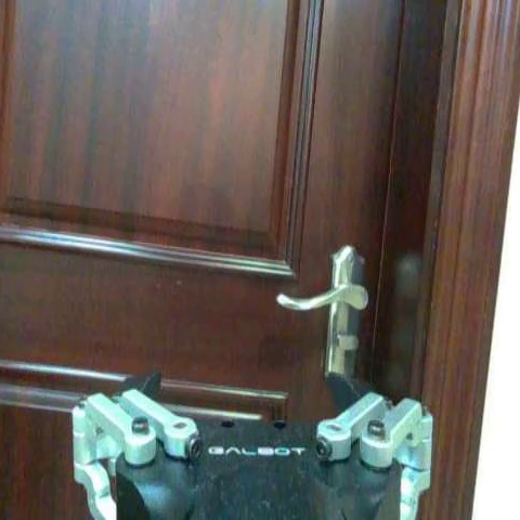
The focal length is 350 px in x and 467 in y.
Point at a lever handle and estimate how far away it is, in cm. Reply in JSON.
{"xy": [354, 295], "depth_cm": 45.8}
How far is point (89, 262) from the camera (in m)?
0.476
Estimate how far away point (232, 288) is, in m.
0.486
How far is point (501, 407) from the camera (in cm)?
41.3
